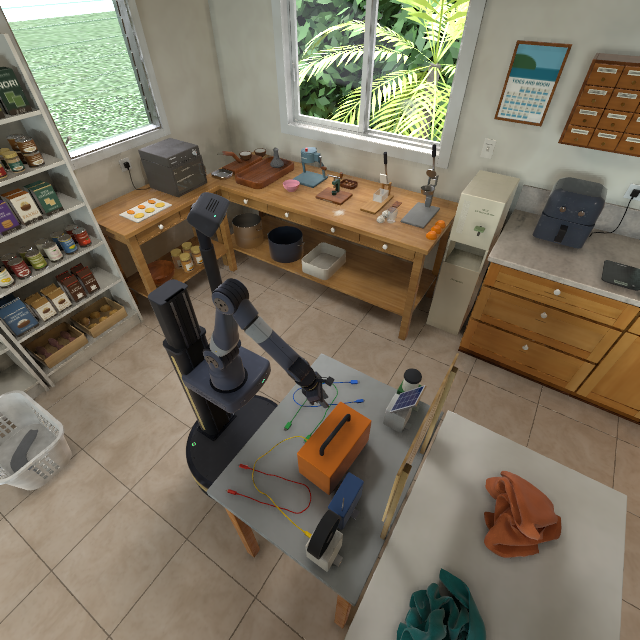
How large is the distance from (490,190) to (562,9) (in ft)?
2.89

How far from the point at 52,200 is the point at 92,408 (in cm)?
132.8

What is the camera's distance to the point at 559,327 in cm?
220.0

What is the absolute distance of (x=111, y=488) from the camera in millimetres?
2109

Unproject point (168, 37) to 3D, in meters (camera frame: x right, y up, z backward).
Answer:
(-1.096, 2.044, -2.694)

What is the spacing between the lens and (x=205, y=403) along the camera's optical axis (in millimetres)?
1845

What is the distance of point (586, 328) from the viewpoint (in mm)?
2106

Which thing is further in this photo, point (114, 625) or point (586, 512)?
point (114, 625)

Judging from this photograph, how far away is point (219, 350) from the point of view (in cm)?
138.5

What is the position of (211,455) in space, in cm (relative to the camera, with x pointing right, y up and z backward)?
(-57.6, -72.0, -197.7)

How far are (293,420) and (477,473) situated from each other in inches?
27.92

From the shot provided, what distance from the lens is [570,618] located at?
1039 millimetres

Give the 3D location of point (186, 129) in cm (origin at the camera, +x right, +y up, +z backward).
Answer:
(-111.1, 158.6, -309.9)

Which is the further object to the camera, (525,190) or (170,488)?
(525,190)

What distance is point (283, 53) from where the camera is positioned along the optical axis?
2.75m

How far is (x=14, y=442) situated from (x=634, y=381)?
12.257ft

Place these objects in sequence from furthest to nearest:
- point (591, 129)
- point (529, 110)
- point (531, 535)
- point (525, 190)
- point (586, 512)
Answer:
point (525, 190)
point (529, 110)
point (591, 129)
point (586, 512)
point (531, 535)

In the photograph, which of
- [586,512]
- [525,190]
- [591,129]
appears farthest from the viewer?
[525,190]

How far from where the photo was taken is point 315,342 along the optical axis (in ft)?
9.50

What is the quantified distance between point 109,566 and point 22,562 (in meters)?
0.44

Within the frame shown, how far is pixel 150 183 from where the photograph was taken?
9.390 ft

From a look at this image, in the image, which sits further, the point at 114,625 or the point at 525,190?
the point at 525,190

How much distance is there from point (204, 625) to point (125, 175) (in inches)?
113.07
